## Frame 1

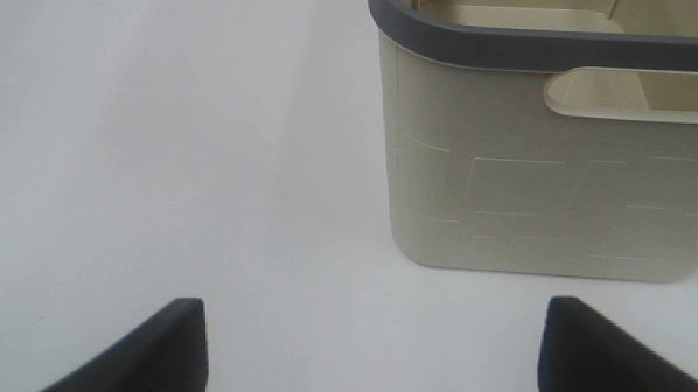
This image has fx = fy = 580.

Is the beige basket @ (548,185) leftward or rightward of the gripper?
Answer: Right, judging by the image.
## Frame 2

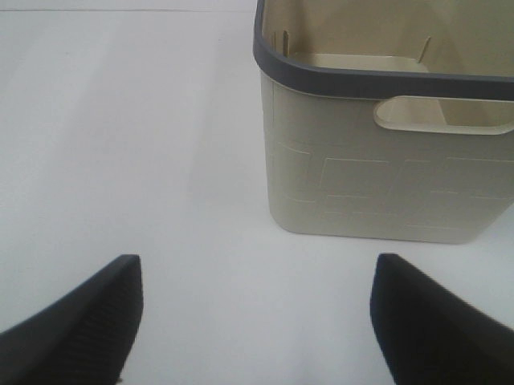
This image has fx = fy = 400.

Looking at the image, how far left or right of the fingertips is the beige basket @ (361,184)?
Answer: Looks like 8.9cm to the right.
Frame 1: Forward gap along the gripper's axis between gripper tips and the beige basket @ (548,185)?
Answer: The beige basket @ (548,185): 19.2cm.
